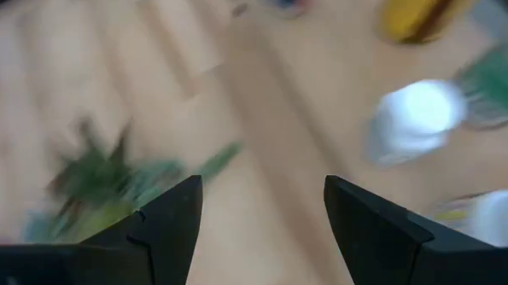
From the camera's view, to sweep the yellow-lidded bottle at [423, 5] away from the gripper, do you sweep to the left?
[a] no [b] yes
[a] no
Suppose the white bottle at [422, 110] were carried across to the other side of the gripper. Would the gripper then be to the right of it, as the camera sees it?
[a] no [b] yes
[b] yes
